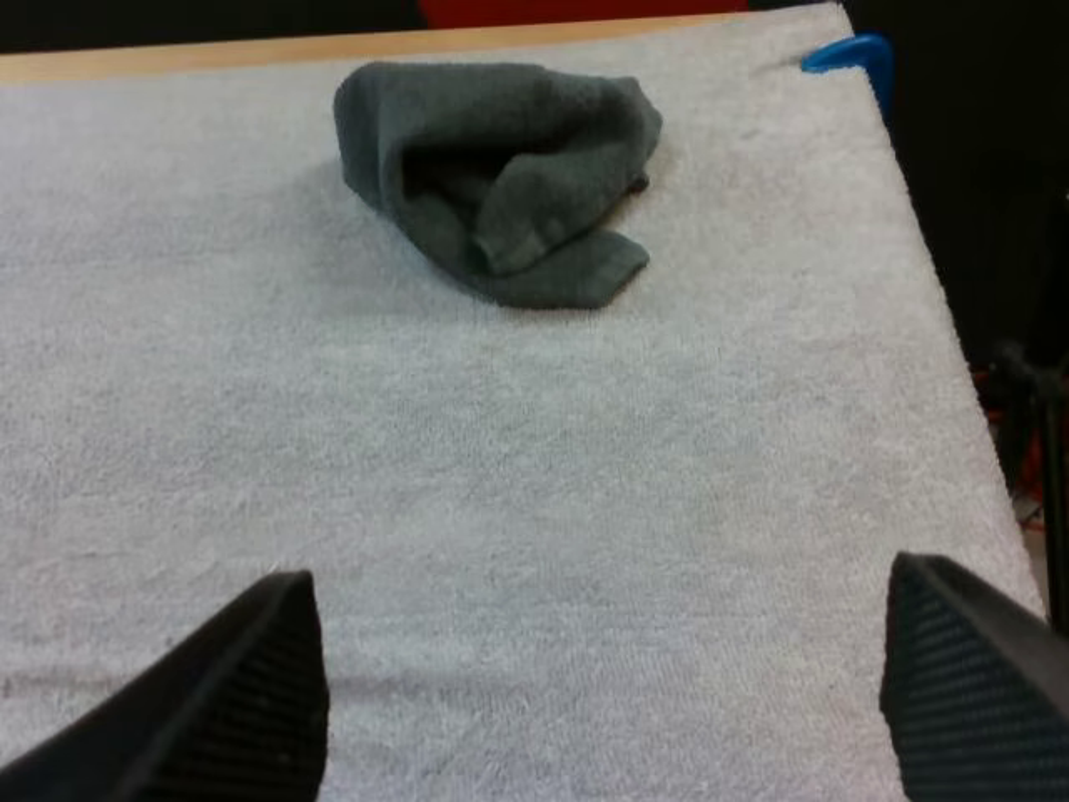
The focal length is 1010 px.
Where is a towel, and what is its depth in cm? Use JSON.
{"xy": [498, 162], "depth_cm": 51.4}
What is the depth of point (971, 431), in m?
0.42
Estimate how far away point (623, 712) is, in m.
0.34
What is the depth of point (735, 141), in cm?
57.4
